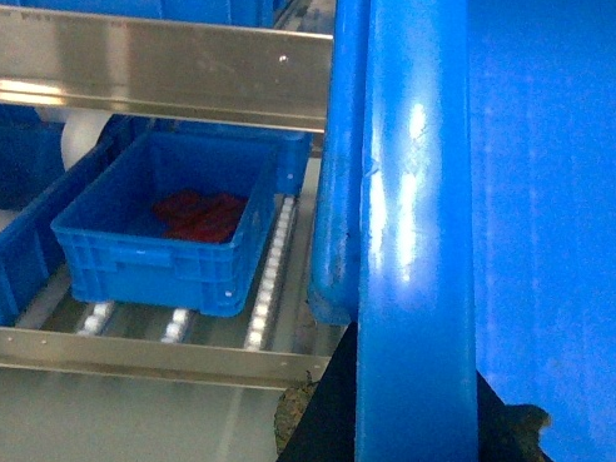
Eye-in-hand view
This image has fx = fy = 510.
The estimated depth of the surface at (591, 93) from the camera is 24.7 centimeters.
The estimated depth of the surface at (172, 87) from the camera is 48.2 centimeters.
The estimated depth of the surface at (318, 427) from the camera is 6.3 centimeters.
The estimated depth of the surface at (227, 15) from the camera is 49.1 centimeters.
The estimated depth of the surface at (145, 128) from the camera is 126.0 centimeters.
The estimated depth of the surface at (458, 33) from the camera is 7.9 centimeters.
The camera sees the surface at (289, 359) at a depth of 86.8 centimeters.
